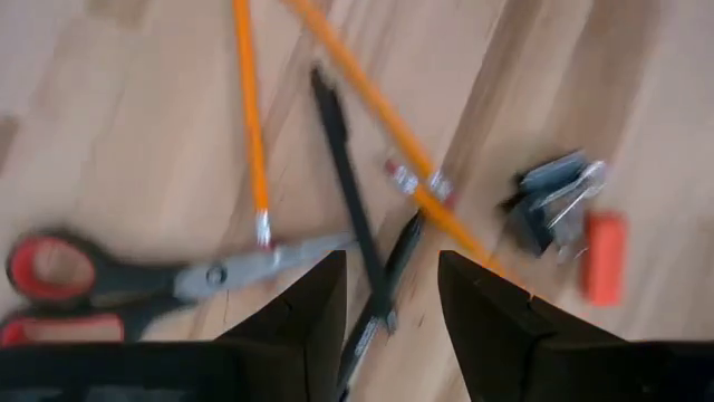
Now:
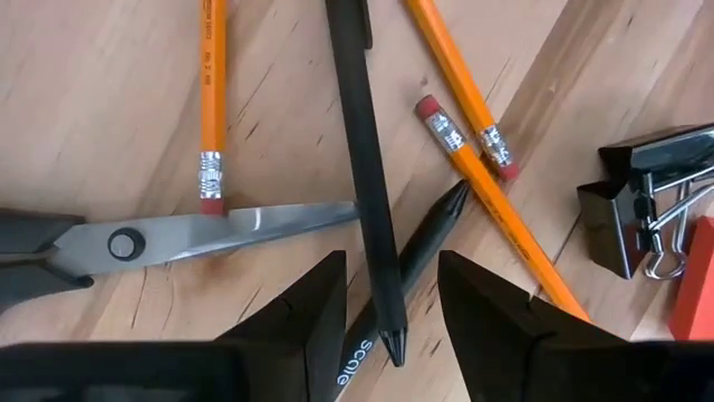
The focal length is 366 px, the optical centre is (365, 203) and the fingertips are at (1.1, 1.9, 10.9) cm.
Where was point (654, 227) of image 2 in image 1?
[550, 226]
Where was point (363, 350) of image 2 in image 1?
[369, 329]
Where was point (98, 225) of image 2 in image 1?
[198, 265]
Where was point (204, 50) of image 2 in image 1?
[250, 157]
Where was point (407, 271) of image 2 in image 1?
[391, 273]
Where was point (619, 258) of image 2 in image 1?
[531, 248]
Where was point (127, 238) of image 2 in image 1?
[217, 272]
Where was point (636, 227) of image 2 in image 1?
[541, 226]
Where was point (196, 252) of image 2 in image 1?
[258, 276]
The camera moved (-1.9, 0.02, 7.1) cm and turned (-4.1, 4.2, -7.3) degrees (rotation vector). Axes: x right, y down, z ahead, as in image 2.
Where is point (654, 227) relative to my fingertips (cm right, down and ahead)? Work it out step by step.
Match in image 1: (550, 226)
Lens distortion: small
Without the rotation = (550, 226) rotated by (4.1, -4.2, 7.3) degrees = (514, 220)
Disparity in x = 514 - 654 = -140 px
Pixels from centre = 514 - 365 = 149 px
Depth = (focal length · move right - pixels from centre · move ahead) / disparity = (366 · (-1.9) - 149 · 7.1) / (-140) = (-695.4 - 1057.9) / (-140) = -1753.3 / (-140) = 12.5 cm
Right of the camera ≈ 10.0 cm
Down from the camera ≈ 0.8 cm
From the fingertips = (right, down, depth) - fingertips = (10.0, 0.8, 12.5) - (1.1, 1.9, 10.9) = (8.9, -1.1, 1.6) cm
Between the fingers? no
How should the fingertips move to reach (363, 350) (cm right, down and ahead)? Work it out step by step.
Match in image 1: (369, 329)
Lens distortion: small
Without the rotation = (369, 329) rotated by (4.1, -4.2, 7.3) degrees = (328, 299)
Disparity in y = 299 - 350 = -51 px
Pixels from centre = 299 - 203 = 96 px
Depth = (focal length · move down - pixels from centre · move ahead) / disparity = (366 · 0.02 - 96 · 7.1) / (-51) = (7.32 - 681.6) / (-51) = -674.28 / (-51) = 13.2 cm
Right of the camera = (x - centre x) · depth / focal length = (363 - 365) · 13.2 / 366 = -0.1 cm
Down from the camera = (y - centre y) · depth / focal length = (350 - 203) · 13.2 / 366 = 5.3 cm
From the fingertips = (right, down, depth) - fingertips = (-0.1, 5.3, 13.2) - (1.1, 1.9, 10.9) = (-1.2, 3.4, 2.3) cm
Between the fingers? no
